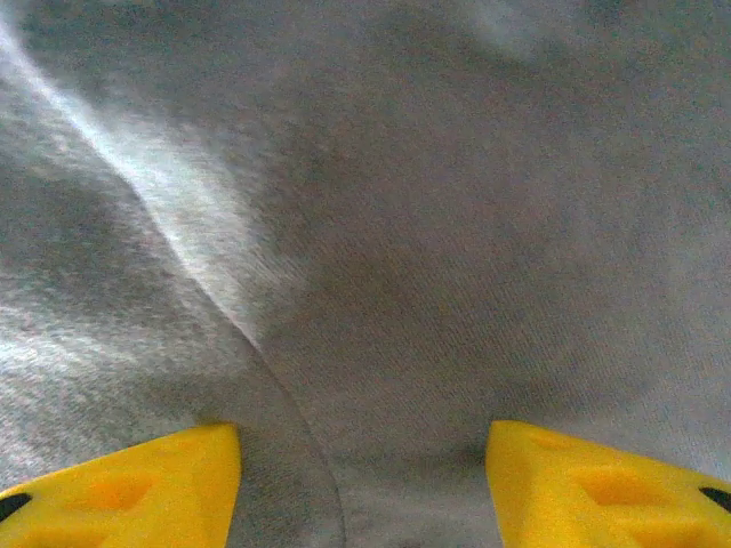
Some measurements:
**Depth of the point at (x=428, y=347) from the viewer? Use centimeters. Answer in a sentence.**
From the lens, the point at (x=428, y=347) is about 8.3 centimeters away.

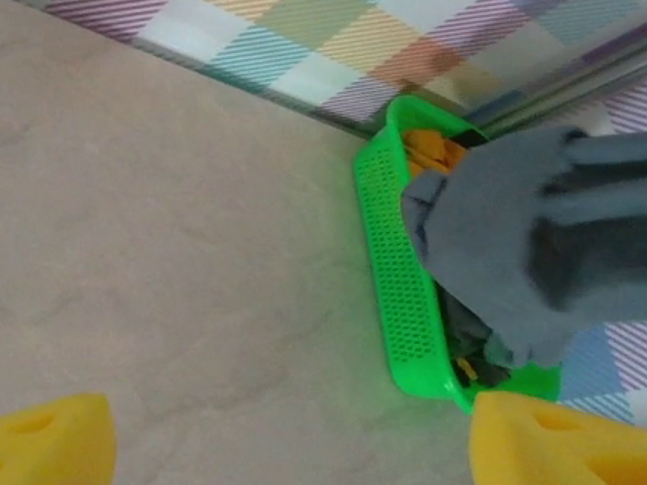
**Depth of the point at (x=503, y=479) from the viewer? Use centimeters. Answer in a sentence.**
From the lens, the point at (x=503, y=479) is about 8.6 centimeters away.

